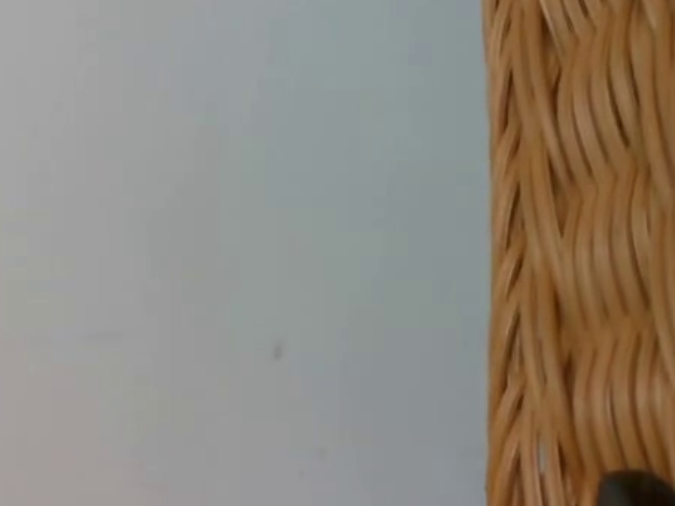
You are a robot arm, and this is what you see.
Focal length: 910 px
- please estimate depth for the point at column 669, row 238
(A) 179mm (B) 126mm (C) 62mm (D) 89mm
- B
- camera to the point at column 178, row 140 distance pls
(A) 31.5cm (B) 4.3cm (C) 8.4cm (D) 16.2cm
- A
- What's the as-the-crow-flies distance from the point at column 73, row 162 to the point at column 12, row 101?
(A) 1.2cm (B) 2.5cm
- B
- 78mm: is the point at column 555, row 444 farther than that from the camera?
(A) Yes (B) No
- A
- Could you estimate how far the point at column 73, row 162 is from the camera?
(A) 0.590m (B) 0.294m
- B
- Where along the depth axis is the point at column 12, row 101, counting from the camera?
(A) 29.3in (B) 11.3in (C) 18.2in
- B
